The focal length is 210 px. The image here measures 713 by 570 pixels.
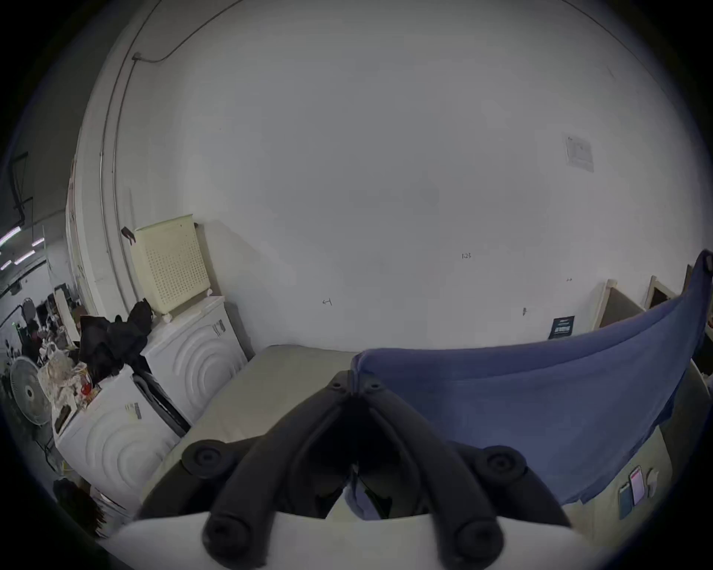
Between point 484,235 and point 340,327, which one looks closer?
point 484,235

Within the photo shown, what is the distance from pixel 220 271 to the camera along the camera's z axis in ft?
3.670

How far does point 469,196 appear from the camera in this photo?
2.317 feet

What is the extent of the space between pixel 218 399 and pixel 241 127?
1.312m

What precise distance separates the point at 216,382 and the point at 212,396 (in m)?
0.079

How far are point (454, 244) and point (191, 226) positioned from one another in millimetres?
1346

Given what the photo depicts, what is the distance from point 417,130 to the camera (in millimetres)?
648

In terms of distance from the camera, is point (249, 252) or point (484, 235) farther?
point (249, 252)

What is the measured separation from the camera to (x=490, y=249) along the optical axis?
0.763 m

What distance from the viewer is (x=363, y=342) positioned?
1.062 metres

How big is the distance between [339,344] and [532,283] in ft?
3.361

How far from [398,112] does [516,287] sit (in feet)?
2.961

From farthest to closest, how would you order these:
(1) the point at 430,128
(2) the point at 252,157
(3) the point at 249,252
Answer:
(3) the point at 249,252 > (2) the point at 252,157 > (1) the point at 430,128

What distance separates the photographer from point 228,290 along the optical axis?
3.793 feet

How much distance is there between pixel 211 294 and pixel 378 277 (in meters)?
1.012

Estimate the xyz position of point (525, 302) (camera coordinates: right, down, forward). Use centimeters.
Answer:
(80.9, 8.2, 80.1)

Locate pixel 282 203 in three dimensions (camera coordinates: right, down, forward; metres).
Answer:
(-0.339, -0.378, 0.875)

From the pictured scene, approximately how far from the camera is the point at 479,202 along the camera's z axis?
705 mm

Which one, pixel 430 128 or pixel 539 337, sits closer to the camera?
pixel 430 128

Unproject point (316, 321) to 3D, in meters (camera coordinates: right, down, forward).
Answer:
(-0.213, 0.188, 1.080)

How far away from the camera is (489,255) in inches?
30.38

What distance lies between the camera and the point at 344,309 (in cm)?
101.4

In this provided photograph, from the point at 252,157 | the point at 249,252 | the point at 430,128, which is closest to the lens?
the point at 430,128
